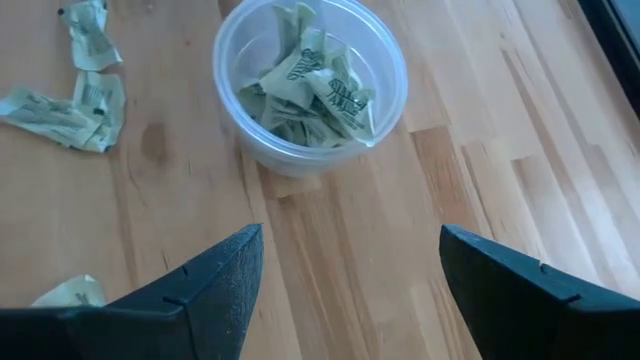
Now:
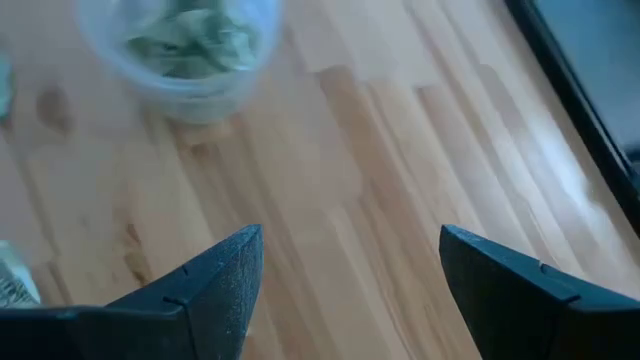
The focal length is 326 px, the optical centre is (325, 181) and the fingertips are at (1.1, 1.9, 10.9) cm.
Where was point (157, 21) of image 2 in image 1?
[280, 78]
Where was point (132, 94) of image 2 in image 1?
[229, 132]
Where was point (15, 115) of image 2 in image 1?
[122, 145]
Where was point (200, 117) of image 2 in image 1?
[292, 172]
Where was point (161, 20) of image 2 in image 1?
[283, 78]
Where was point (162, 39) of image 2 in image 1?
[281, 96]
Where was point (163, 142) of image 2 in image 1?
[252, 188]
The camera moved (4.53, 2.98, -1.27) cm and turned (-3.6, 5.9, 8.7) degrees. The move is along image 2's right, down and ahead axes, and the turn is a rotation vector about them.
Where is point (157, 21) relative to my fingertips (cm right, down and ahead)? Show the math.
In image 1: (280, 78)
Lens distortion: small
With the camera's turn undone = (280, 78) rotated by (3.6, -5.9, -8.7) degrees = (226, 63)
Disparity in x = 226 − 157 = 69 px
Pixels from centre = 226 − 325 = -99 px
Depth = (focal length × move right − pixels from centre × move ahead) ÷ disparity = (326 × 4.53 − (-99) × (-1.27)) ÷ 69 = (1476.78 − 125.73) ÷ 69 = 1351.05 ÷ 69 = 19.6 cm
Right of the camera ≈ -10.2 cm
Down from the camera ≈ -9.8 cm
From the fingertips = (right, down, depth) − fingertips = (-10.2, -9.8, 19.6) − (1.1, 1.9, 10.9) = (-11.3, -11.7, 8.7) cm
Between the fingers? no
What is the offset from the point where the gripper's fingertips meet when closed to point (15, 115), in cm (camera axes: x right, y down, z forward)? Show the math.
In image 1: (122, 145)
Lens distortion: small
With the camera's turn undone = (122, 145) rotated by (3.6, -5.9, -8.7) degrees = (66, 157)
Disparity in x = 66 − 15 = 51 px
Pixels from centre = 66 − 325 = -259 px
Depth = (focal length × move right − pixels from centre × move ahead) ÷ disparity = (326 × 4.53 − (-259) × (-1.27)) ÷ 51 = (1476.78 − 328.93) ÷ 51 = 1147.85 ÷ 51 = 22.5 cm
Right of the camera ≈ -21.6 cm
Down from the camera ≈ -4.6 cm
From the fingertips = (right, down, depth) − fingertips = (-21.6, -4.6, 22.5) − (1.1, 1.9, 10.9) = (-22.7, -6.5, 11.6) cm
Between the fingers? no
